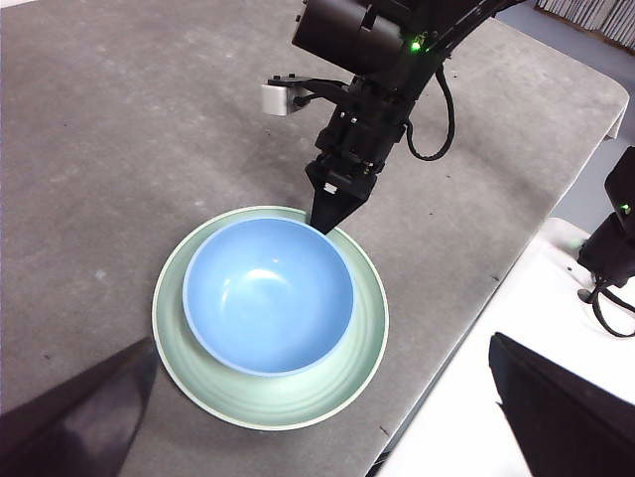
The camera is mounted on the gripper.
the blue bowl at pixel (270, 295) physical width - 5.8in
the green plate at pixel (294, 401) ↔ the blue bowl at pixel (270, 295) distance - 4.1in
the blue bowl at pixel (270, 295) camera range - 17.0in
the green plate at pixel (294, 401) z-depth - 14.5in
